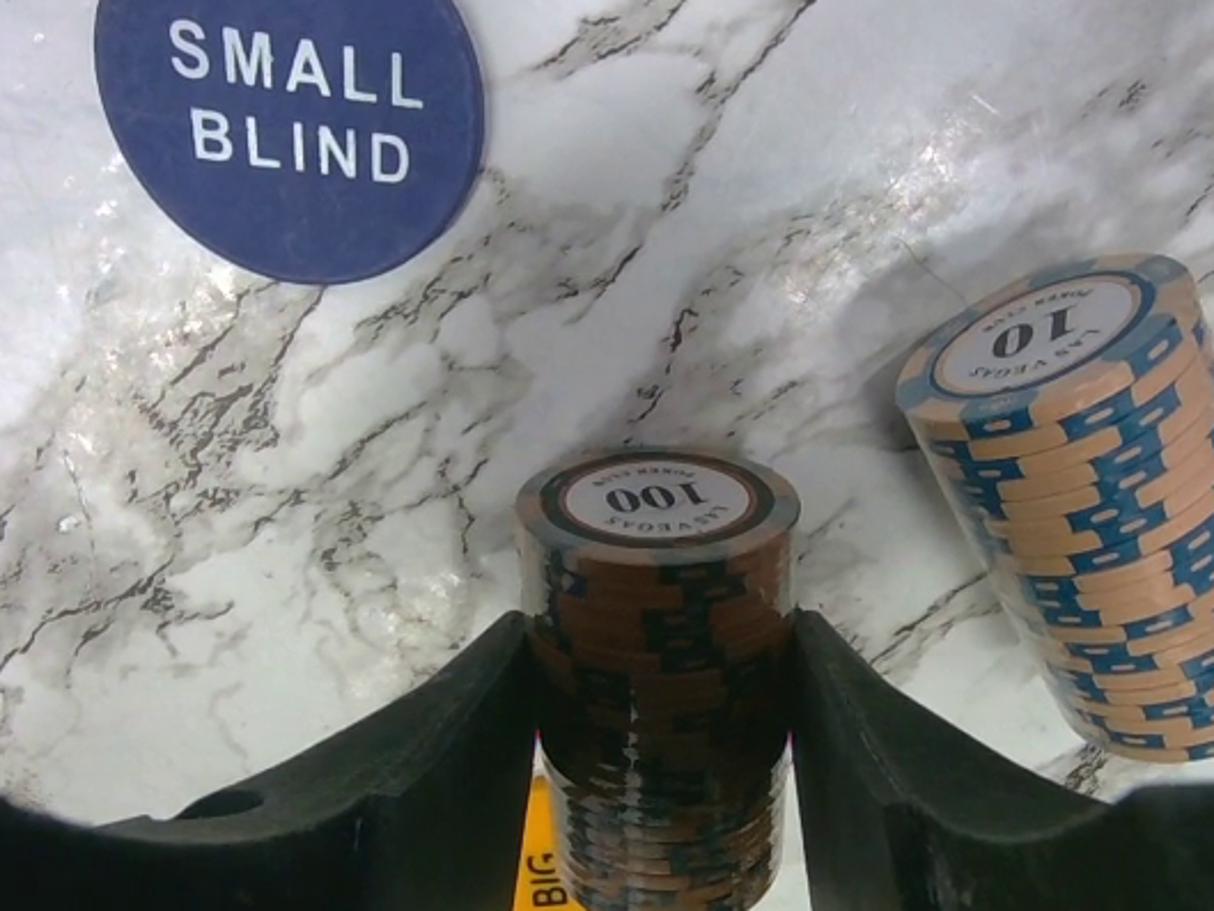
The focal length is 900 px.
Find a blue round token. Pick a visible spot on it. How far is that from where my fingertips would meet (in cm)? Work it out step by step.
Where the fingertips would meet: pixel (669, 636), depth ≈ 14.9 cm
Blue round token: pixel (292, 104), depth ≈ 11.7 cm
Forward = object depth − fingertip depth = 11.7 − 14.9 = -3.2 cm
Right of the fingertips ≈ -4.8 cm
Down from the fingertips ≈ -7.4 cm
Straight-line distance = √(forward² + right² + down²) = √((-3.2)² + (-4.8)² + (-7.4)²) = 9.4 cm
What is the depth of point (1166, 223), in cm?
13.7
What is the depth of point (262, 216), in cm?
12.2
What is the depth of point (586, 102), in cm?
12.2
